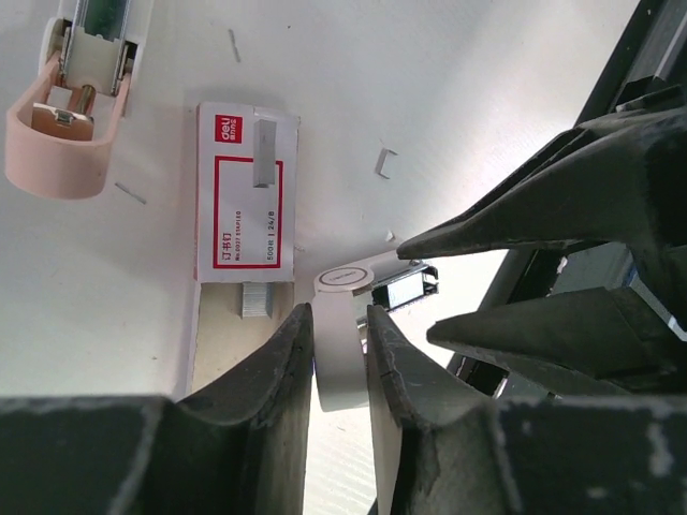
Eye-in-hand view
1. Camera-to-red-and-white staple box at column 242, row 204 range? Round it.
0.18 m
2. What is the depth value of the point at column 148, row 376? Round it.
0.18 m
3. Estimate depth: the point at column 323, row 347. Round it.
0.14 m
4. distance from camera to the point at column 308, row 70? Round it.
0.20 m
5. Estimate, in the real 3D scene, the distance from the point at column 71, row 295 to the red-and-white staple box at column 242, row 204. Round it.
0.07 m
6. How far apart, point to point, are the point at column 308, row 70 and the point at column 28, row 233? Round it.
0.13 m
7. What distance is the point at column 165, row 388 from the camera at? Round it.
0.19 m
